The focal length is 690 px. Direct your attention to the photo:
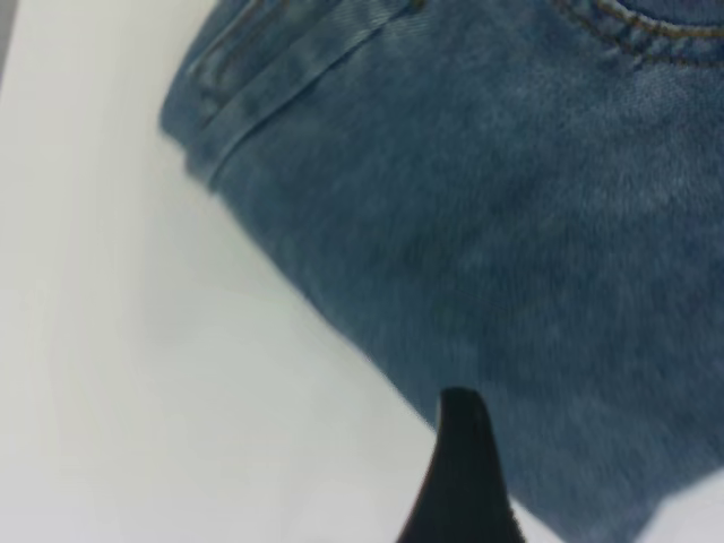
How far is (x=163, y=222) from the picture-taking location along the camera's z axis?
259 millimetres

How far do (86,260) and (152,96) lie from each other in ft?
0.23

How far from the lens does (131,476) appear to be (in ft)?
0.91

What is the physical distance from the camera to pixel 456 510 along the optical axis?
87 mm

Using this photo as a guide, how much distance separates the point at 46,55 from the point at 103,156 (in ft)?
0.15

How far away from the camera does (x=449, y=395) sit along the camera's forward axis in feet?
0.40

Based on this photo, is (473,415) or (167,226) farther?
(167,226)

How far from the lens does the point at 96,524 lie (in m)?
0.29

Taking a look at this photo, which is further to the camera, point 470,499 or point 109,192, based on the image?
point 109,192

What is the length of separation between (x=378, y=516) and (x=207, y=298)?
0.10 metres

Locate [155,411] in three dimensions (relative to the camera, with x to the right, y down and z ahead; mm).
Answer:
(-83, 51, 270)

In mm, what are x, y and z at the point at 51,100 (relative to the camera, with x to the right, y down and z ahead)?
(-125, -71, 274)

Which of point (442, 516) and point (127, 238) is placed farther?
point (127, 238)

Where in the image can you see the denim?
[508,226]

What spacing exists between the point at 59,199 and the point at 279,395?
0.396ft

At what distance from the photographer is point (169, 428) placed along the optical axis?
0.27 metres

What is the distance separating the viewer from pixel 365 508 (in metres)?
0.24

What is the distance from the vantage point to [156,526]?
0.901ft
